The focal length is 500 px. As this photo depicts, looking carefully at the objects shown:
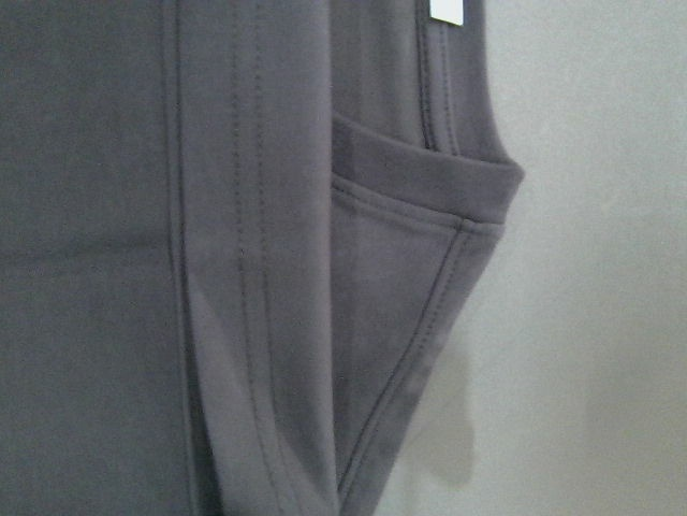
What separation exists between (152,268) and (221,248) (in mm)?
20

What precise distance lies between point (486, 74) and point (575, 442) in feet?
0.428

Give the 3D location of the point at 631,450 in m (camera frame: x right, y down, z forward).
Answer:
(0.106, 0.072, 0.183)

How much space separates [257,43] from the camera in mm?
136

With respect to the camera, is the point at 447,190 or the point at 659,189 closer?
the point at 447,190

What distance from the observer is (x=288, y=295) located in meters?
0.142

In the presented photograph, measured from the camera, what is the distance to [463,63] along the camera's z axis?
153 millimetres

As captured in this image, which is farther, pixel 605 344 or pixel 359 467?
pixel 605 344

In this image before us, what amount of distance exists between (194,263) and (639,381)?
0.531 ft

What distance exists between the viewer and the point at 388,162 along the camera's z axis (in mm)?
149

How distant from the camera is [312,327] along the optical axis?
0.472 feet

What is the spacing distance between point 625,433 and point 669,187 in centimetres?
9.1

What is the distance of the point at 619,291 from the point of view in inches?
6.94

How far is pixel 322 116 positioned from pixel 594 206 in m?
0.100

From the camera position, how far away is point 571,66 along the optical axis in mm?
165

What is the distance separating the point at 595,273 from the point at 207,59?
0.143m

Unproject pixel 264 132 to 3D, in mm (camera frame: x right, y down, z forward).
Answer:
(-22, -34, 137)

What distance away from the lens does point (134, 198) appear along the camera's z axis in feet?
0.453

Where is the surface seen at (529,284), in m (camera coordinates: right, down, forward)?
(0.062, 0.009, 0.167)

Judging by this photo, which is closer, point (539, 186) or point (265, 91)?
point (265, 91)

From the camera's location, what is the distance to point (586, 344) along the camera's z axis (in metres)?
0.174
